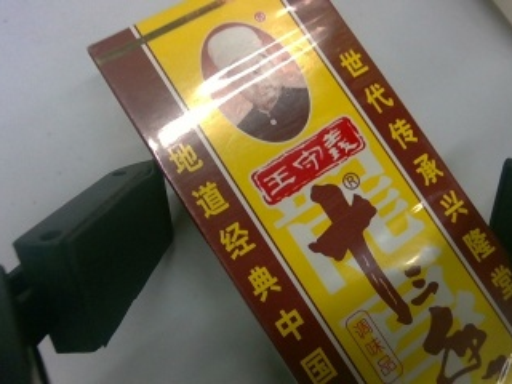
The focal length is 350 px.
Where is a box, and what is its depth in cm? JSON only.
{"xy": [352, 240], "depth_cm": 8.0}
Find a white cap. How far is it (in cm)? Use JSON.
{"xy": [234, 44], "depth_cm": 8.5}
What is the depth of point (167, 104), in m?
0.08
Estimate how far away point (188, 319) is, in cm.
9.4
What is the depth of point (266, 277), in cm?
7.6
